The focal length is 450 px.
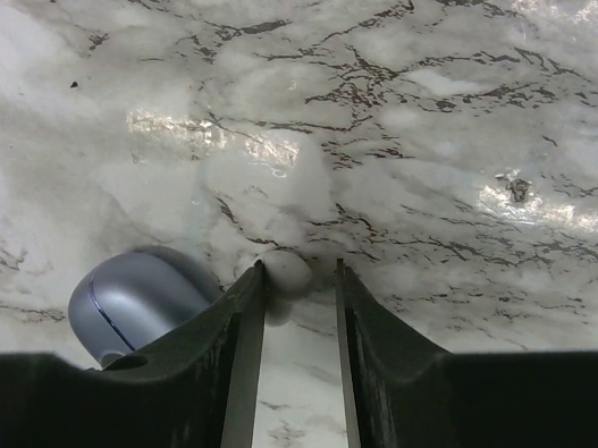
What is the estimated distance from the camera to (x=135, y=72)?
13.6 cm

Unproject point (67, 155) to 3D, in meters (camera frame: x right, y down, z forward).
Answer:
(-0.079, -0.023, 0.155)

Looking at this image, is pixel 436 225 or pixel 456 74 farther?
pixel 436 225

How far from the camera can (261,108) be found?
13.3 cm

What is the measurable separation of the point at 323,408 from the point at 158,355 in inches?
4.73

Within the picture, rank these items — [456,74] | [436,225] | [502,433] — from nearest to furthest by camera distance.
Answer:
1. [502,433]
2. [456,74]
3. [436,225]

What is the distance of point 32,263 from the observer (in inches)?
7.16

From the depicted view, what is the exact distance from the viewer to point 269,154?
138mm

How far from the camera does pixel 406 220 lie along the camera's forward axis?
0.138 meters

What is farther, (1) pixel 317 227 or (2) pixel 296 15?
(1) pixel 317 227

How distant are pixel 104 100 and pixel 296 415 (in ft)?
0.464

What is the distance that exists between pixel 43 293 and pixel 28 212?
0.037 metres

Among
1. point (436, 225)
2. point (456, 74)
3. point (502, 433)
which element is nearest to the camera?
point (502, 433)

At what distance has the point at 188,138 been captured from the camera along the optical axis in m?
0.142

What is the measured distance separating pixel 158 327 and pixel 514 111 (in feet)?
0.407

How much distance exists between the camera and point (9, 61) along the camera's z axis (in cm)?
14.4

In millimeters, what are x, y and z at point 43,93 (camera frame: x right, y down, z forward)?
(-83, -42, 147)

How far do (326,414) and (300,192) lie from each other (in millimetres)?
99

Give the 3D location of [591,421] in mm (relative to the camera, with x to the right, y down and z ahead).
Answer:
(20, 14, 30)

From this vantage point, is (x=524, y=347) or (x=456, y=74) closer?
(x=456, y=74)

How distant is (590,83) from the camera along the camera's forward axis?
0.110 m

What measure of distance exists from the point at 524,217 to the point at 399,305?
5.0cm

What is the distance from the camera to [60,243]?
17.3 cm
